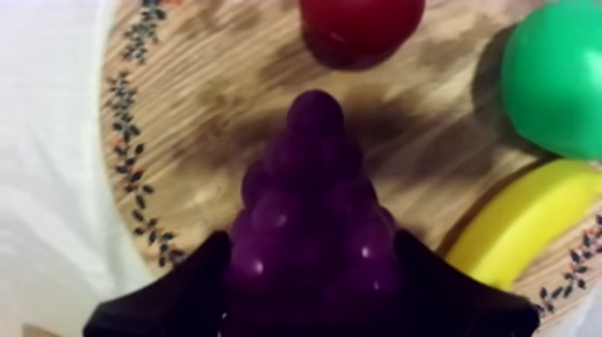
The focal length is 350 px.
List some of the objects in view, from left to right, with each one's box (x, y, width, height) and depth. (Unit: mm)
- round wooden board: [100, 0, 498, 333]; 173 mm
- red toy apple: [300, 0, 126, 58]; 116 mm
- yellow toy banana: [446, 160, 156, 130]; 130 mm
- green ball: [502, 0, 100, 160]; 95 mm

